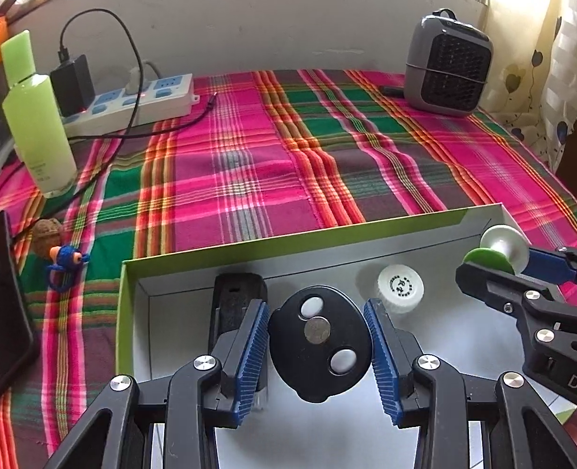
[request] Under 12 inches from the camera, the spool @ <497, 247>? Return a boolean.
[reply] True
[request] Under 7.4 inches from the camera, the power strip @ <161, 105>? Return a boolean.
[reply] False
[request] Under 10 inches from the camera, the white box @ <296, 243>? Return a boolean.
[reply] True
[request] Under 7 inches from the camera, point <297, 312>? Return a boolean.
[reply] True
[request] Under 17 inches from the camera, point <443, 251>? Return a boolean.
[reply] True
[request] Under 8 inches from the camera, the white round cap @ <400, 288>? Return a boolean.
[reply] True
